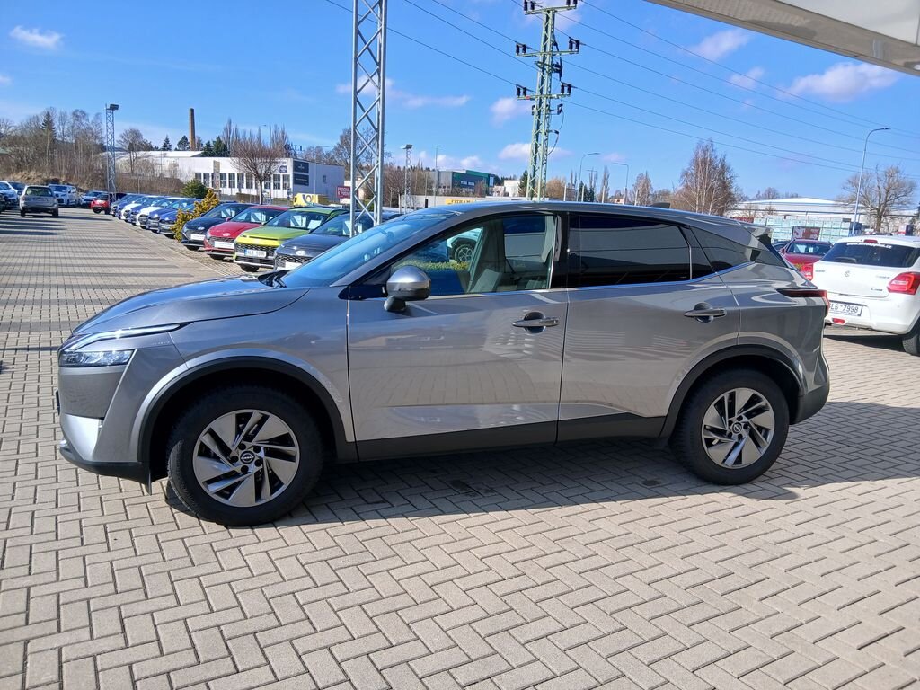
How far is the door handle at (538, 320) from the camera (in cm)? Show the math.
Edges: (512, 324), (558, 321)
Physical span ~ 23.1 cm
Span in the image = sqrt((558 - 512)**2 + (324 - 321)**2) = 46 px
Focal length ~ 690 px
Distance from the camera = focal length * physical span / span in the image = 690 * 23.1 / 46 = 346.5 cm
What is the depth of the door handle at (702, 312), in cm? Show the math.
Edges: (683, 314), (726, 312)
Physical span ~ 23.3 cm
Span in the image = sqrt((726 - 683)**2 + (314 - 312)**2) = 43 px
Distance from the camera = focal length * physical span / span in the image = 690 * 23.3 / 43 = 373.9 cm
